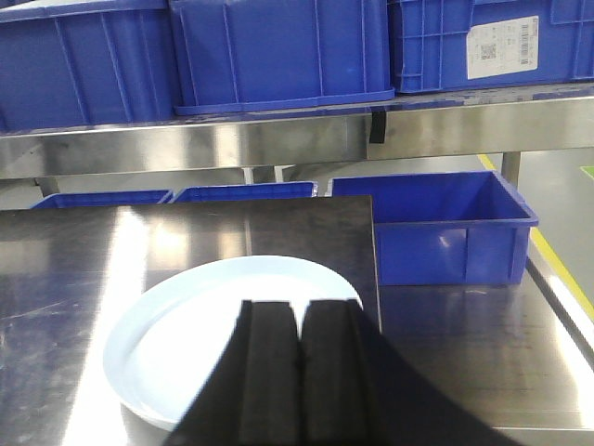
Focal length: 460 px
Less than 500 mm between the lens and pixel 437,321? No.
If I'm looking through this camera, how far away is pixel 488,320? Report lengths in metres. Approximately 0.974 m.
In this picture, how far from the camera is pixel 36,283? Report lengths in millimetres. Its depth is about 441 mm.
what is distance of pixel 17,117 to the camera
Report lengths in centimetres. That's 69.2 cm.
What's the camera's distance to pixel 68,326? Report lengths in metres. Maybe 0.368 m.
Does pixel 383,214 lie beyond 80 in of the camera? No.
